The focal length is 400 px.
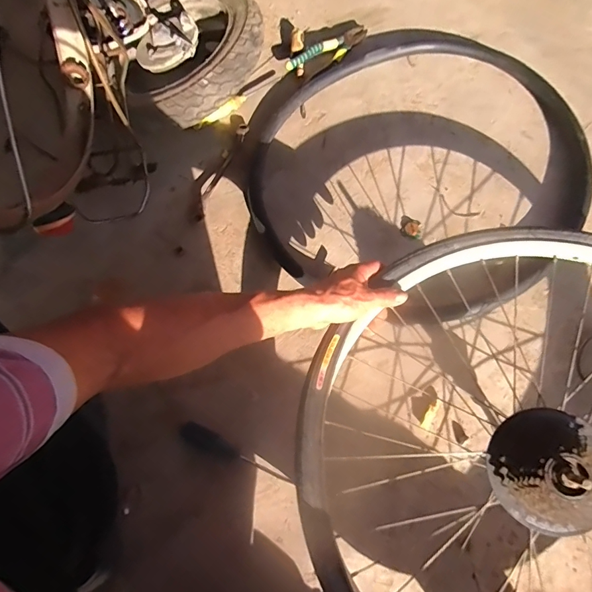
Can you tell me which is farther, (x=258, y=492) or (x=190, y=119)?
(x=190, y=119)

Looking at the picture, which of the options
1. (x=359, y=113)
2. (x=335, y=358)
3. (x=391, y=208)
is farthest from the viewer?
(x=359, y=113)

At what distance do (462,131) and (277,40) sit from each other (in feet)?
1.515

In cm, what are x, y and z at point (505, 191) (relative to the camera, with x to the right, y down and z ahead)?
(36.7, -18.3, 69.9)

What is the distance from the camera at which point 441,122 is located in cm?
76.9

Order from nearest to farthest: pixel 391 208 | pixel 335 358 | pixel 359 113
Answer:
pixel 335 358 < pixel 391 208 < pixel 359 113

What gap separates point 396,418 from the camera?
1.931 ft

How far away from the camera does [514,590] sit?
20.15 inches

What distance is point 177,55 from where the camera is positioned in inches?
29.31

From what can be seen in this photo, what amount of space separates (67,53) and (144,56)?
15.7 centimetres

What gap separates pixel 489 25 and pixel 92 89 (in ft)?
2.655

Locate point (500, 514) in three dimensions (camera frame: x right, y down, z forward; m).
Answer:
(0.274, 0.292, 0.533)

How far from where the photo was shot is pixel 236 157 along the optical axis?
2.560ft

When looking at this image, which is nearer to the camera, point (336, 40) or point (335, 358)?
point (335, 358)

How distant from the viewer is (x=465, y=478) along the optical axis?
0.558 meters

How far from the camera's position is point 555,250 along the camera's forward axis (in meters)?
0.517

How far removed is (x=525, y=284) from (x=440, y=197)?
0.207 m

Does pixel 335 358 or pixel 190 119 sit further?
pixel 190 119

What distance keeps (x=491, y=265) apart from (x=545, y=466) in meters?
0.328

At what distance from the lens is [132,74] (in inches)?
32.14

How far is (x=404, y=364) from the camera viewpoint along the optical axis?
2.018ft

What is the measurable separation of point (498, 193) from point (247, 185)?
17.87 inches

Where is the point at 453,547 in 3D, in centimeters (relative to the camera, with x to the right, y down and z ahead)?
(21.1, 33.8, 53.6)
